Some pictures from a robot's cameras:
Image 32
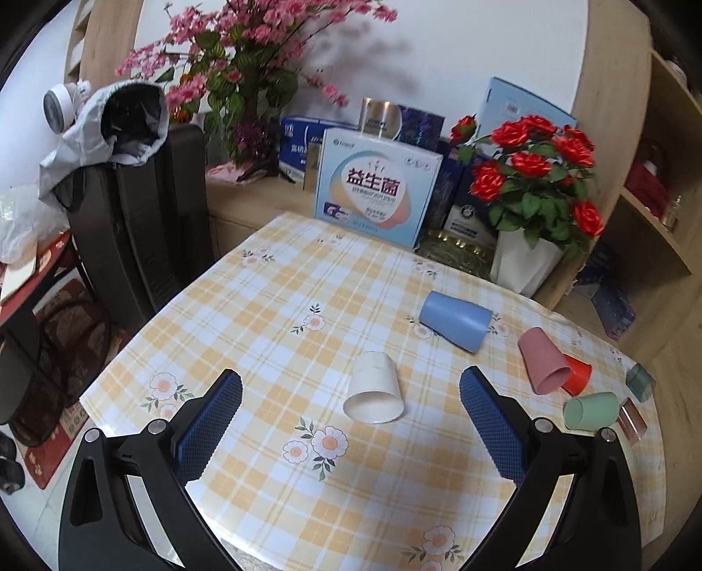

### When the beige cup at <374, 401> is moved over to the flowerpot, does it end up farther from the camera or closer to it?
farther

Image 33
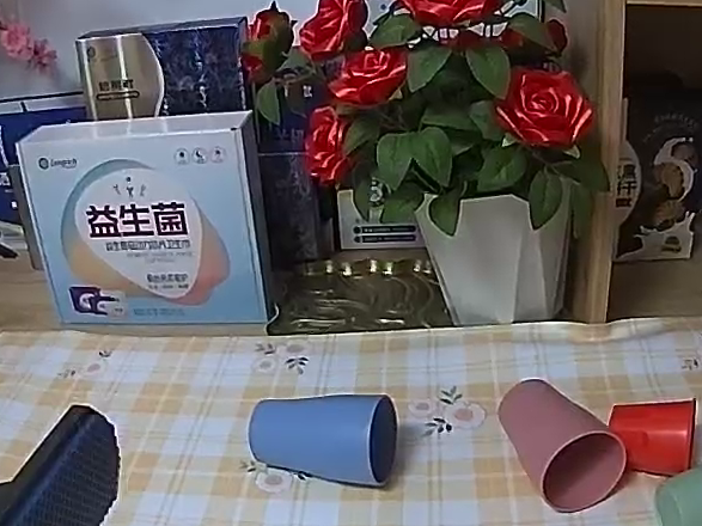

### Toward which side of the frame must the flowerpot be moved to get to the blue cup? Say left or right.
left

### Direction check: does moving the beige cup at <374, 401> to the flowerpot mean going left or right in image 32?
right

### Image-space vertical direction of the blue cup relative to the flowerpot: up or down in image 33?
down

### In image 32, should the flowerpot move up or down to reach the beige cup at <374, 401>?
down

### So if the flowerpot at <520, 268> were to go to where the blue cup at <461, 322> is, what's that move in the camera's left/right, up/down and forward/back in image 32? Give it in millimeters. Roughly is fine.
left by 210 millimetres, down by 95 millimetres, back by 134 millimetres

